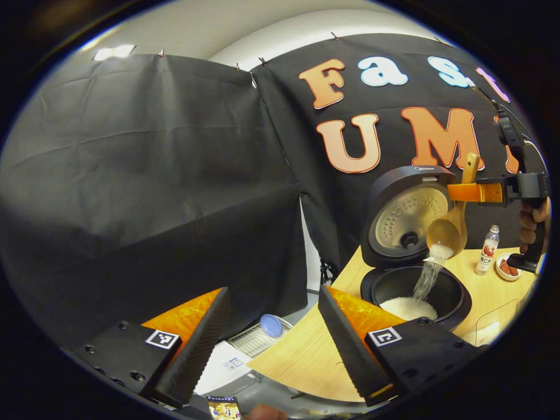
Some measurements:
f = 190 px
The estimated depth of the point at 349,111 from the camera is 73.9cm.
As for the point at 153,198 and the point at 402,172, the farther away is the point at 153,198.
Taking depth into account, the point at 153,198 and the point at 116,243 are 19.3cm apart.
Of the point at 141,122 and the point at 319,194, the camera is closer to the point at 141,122.
